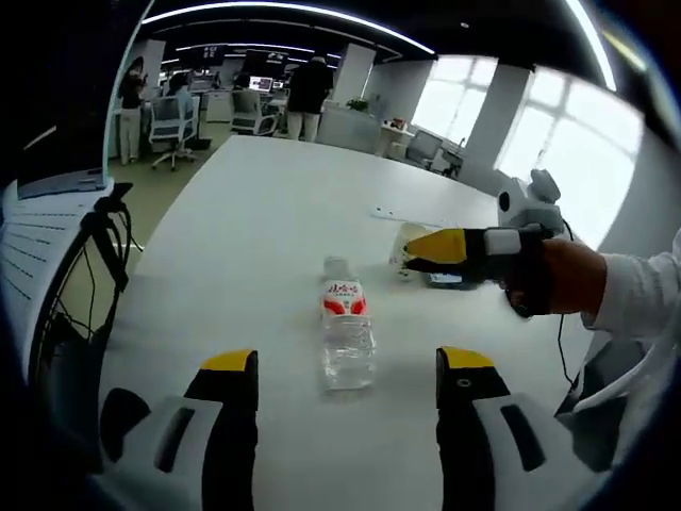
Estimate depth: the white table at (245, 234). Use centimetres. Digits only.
35.0
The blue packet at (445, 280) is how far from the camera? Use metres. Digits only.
0.386
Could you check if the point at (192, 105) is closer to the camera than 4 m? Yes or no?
Yes.
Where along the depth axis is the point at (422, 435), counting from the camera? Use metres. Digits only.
0.177
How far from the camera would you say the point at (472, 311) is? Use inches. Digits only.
14.2
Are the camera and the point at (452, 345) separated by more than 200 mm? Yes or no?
Yes.
